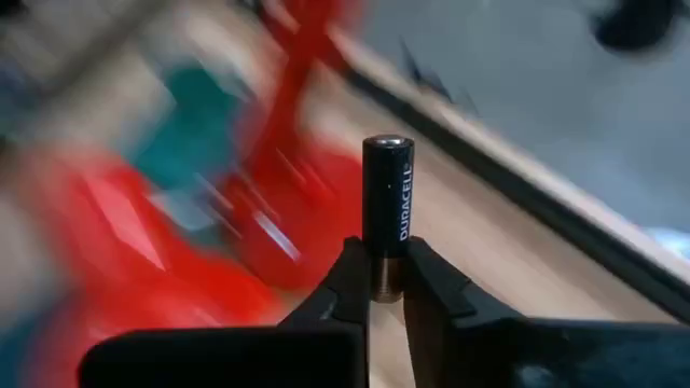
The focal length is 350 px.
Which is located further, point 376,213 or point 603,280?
point 603,280

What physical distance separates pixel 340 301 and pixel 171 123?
37.7cm

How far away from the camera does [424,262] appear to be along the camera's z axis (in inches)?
3.38

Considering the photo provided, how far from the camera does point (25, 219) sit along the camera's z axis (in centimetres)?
37.0

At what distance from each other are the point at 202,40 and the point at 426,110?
0.279 metres

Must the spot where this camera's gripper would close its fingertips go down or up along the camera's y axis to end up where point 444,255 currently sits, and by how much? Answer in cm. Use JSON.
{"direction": "down", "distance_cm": 3.2}

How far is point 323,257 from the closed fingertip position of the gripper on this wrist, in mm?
175

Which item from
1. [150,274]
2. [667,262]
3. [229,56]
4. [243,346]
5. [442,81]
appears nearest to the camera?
[243,346]

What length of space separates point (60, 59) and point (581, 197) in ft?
1.977

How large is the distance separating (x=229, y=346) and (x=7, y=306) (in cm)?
45.2

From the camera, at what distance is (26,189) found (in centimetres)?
38.3

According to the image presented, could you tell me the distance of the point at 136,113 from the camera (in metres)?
0.392

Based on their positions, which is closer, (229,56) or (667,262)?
(667,262)

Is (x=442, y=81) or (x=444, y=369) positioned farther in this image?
(x=442, y=81)

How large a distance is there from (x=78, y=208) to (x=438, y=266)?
171 millimetres

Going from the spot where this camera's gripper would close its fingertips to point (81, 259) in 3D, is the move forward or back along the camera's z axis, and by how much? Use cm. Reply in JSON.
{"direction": "forward", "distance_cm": 5.1}

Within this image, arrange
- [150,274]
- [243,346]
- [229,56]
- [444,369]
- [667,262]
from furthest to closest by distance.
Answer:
[229,56], [667,262], [150,274], [444,369], [243,346]

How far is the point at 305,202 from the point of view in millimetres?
292

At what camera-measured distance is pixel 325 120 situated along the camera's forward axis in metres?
0.347

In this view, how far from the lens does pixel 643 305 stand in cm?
25.7

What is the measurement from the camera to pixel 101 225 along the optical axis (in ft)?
0.538

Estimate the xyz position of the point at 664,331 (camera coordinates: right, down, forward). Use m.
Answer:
(0.032, 0.014, 0.035)

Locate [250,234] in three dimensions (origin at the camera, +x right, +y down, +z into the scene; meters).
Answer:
(-0.082, 0.033, 0.291)

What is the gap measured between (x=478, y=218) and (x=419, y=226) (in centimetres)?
4.9

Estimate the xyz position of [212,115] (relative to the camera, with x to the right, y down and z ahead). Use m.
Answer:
(-0.145, -0.084, 0.370)

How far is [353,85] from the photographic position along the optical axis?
35.8 centimetres

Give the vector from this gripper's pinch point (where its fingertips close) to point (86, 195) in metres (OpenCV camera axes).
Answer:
(-0.137, -0.018, 0.058)
